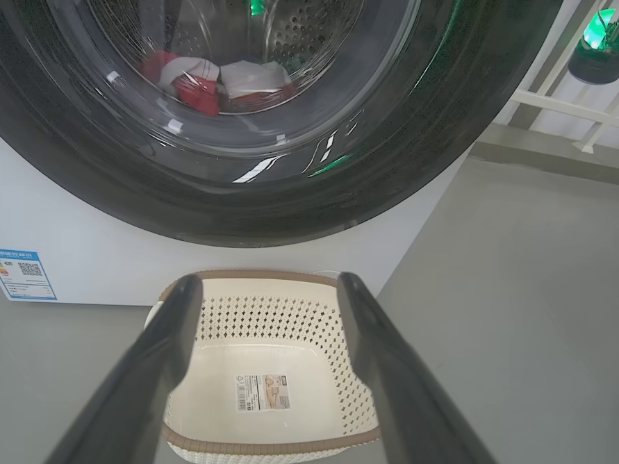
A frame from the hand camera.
depth of the surface at (378, 132)
In centimetres, please. Round it. Digits only.

34

Estimate how far from the lens the surface at (171, 203) is. In centimetres, please. Round it. Digits only.

34

What's the as-the-crow-flies distance from the surface at (378, 132) to the surface at (586, 335) in centimetres? Round it. Digits only.

74

Estimate depth: the surface at (490, 399). In centimetres, please. Round it. Digits only.

60

